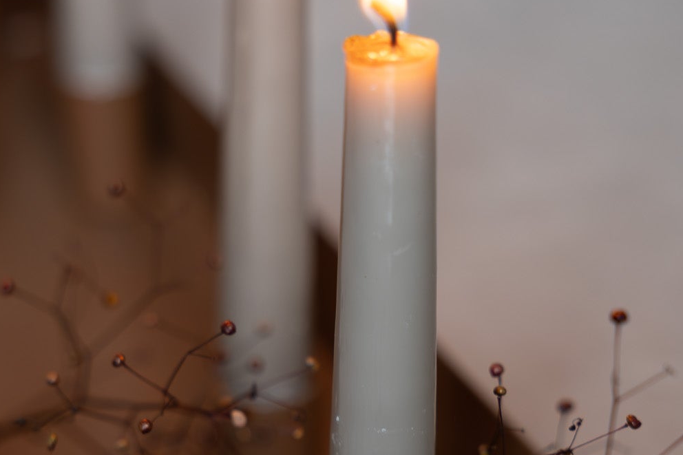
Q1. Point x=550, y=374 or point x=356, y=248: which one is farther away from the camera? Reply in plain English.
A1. Of the pair point x=550, y=374 and point x=356, y=248, the one farther out is point x=550, y=374.

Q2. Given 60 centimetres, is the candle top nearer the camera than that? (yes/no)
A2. Yes

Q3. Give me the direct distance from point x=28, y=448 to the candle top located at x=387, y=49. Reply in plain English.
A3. The actual distance between point x=28, y=448 and the candle top located at x=387, y=49 is close to 19.8 centimetres.

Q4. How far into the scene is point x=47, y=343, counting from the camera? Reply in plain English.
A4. The estimated depth of point x=47, y=343 from the camera is 64.4 centimetres.

